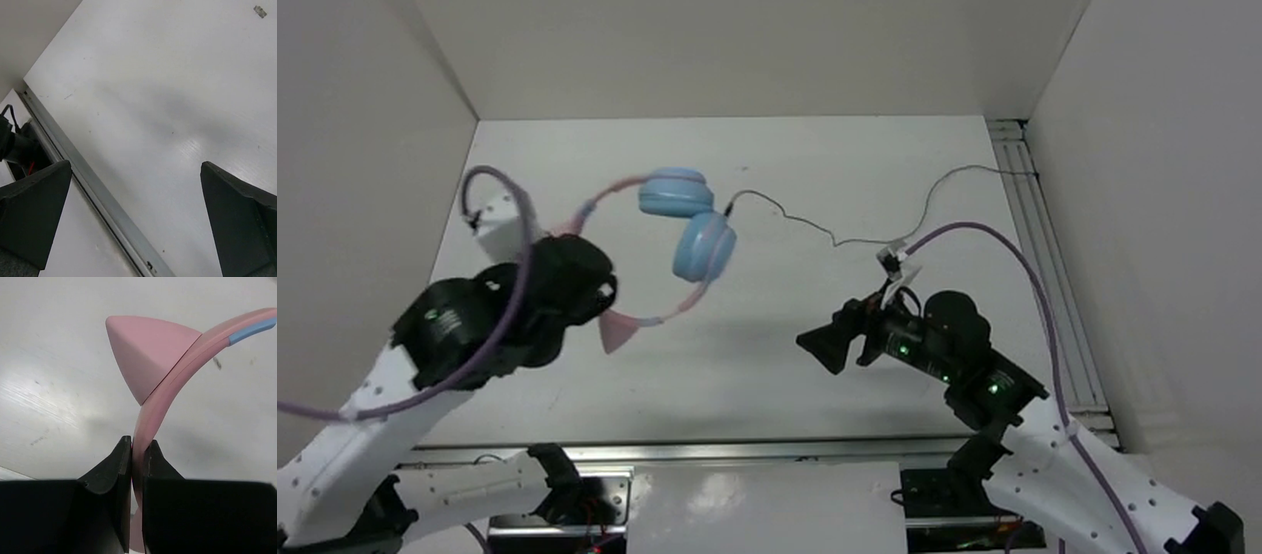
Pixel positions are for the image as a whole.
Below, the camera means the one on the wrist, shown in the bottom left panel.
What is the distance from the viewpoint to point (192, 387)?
0.51 meters

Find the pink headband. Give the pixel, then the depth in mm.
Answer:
(164,395), 115 mm

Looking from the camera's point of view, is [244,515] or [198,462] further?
[198,462]

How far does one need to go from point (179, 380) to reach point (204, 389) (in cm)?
42.6

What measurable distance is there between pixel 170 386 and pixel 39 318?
1.408ft

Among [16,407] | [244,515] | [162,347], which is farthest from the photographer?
[16,407]

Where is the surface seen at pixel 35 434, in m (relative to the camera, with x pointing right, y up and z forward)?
(-0.188, -0.035, 0.421)

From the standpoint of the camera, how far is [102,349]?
468 millimetres

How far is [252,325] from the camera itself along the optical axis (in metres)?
0.10

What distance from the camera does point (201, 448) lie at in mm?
497

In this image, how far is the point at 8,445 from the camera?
409 millimetres

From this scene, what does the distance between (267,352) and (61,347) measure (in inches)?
19.68

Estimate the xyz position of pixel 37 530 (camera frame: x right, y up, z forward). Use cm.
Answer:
(-1.3, -1.5, 3.0)

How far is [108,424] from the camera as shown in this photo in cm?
45.4

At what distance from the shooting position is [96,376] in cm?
45.9

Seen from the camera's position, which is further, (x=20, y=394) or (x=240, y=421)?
(x=240, y=421)

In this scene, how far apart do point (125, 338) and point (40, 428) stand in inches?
14.07

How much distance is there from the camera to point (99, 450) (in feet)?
1.46
